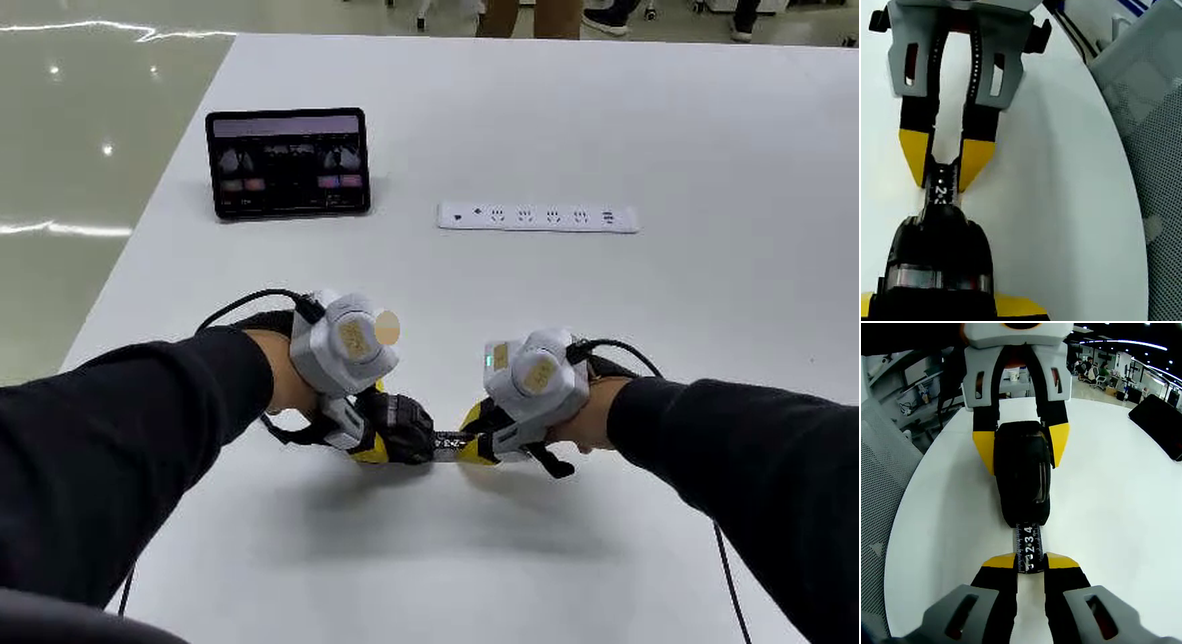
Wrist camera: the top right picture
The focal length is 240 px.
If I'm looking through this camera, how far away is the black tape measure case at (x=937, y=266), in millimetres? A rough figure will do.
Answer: 71 mm.
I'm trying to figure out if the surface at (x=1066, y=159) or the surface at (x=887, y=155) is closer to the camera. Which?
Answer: The surface at (x=887, y=155).
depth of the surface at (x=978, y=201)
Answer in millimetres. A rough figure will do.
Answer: 182 mm.
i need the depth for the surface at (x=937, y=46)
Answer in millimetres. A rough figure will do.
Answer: 134 mm.
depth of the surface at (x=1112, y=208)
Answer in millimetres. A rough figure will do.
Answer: 224 mm.
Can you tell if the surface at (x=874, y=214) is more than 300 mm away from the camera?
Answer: No.
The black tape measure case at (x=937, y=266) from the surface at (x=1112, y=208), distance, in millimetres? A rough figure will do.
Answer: 194 mm.
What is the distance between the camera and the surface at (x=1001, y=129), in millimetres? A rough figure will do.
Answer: 228 mm.
